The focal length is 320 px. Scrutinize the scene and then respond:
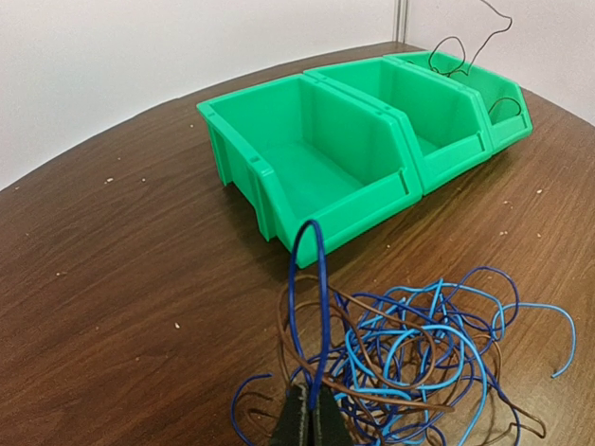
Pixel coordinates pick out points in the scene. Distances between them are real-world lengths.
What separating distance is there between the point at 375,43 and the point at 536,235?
689 mm

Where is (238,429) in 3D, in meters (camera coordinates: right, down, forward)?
(-0.036, 0.120, 0.158)

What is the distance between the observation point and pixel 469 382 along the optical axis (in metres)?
0.164

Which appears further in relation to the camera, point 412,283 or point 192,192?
point 192,192

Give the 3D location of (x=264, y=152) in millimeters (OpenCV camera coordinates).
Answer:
(-36, -77, 345)

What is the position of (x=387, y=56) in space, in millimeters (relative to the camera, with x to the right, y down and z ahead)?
(112, -212, 356)

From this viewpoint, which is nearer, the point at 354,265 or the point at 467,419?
the point at 467,419

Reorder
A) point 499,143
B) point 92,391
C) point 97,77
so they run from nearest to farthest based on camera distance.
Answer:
point 92,391
point 499,143
point 97,77

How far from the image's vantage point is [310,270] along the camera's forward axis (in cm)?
23.8

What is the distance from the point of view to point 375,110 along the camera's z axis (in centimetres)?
24.7

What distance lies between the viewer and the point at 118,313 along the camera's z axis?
0.712 ft

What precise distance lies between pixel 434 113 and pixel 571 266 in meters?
0.217

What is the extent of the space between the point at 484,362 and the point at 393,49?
0.731 m

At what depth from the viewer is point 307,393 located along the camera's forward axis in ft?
0.273

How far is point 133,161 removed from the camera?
0.372 m

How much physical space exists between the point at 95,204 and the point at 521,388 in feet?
1.421

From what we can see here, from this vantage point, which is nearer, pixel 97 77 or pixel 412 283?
pixel 412 283

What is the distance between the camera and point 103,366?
0.608ft

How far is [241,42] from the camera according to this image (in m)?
0.544

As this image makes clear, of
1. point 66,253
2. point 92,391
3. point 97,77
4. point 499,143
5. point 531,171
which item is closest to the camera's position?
point 92,391

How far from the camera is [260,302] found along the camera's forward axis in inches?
8.69

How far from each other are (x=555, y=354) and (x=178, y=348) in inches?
10.63

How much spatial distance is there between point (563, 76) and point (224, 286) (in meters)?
0.728
